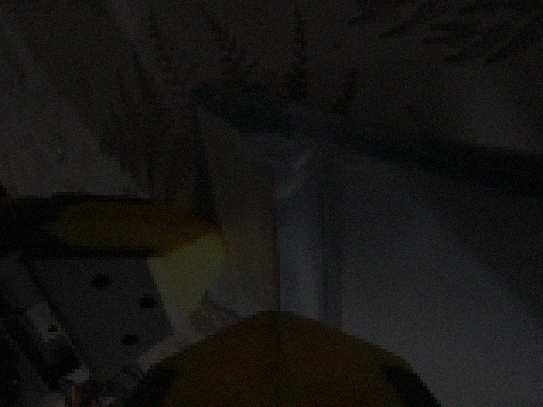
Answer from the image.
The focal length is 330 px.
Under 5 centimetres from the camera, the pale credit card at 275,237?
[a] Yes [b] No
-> [b]
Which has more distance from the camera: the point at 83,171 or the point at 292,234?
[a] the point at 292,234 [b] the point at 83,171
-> [b]
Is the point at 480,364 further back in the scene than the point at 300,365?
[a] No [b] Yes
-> [b]
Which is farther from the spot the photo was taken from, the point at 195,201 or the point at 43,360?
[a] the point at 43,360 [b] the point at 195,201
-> [b]
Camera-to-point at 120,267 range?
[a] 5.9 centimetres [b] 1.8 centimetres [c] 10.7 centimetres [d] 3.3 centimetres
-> [c]
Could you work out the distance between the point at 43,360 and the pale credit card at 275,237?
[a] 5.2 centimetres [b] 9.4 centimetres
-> [b]
